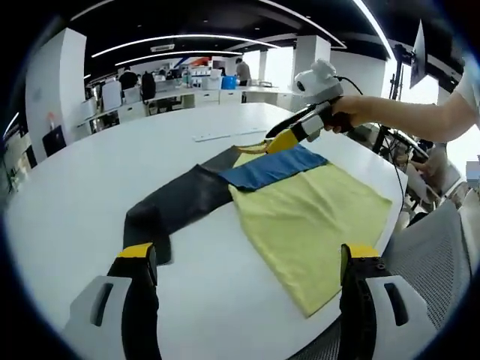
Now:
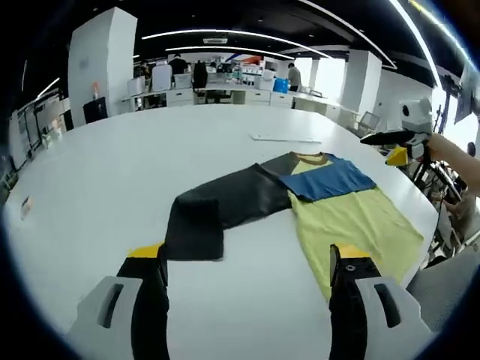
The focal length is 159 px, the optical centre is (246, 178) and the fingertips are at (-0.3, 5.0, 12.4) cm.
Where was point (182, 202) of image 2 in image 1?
[131, 215]
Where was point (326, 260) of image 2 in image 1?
[277, 245]
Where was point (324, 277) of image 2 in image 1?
[276, 261]
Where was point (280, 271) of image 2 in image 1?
[228, 262]
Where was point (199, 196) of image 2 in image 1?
[144, 206]
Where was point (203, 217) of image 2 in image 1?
[149, 225]
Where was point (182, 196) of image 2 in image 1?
[132, 209]
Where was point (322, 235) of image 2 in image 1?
[269, 220]
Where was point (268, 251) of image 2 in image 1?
[214, 246]
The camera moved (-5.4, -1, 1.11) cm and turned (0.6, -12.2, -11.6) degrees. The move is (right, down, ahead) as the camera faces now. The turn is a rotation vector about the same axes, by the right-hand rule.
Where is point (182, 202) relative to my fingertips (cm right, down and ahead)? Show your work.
Same point in image 1: (131, 215)
Lens distortion: too large to triangulate
Depth by eye: about 25.3 cm
Right of the camera: about -10.9 cm
Down from the camera: about 4.1 cm
Offset = (right, down, depth) - fingertips = (-10.9, 4.1, 25.3) - (-0.3, 5.0, 12.4) = (-10.6, -0.9, 12.9) cm
Between the fingers? no
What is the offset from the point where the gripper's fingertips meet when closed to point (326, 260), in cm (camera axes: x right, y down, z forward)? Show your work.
Same point in image 1: (277, 245)
Lens distortion: too large to triangulate
Depth by eye: about 19.9 cm
Right of the camera: about 12.3 cm
Down from the camera: about 12.6 cm
Offset = (right, down, depth) - fingertips = (12.3, 12.6, 19.9) - (-0.3, 5.0, 12.4) = (12.6, 7.6, 7.5) cm
Between the fingers? no
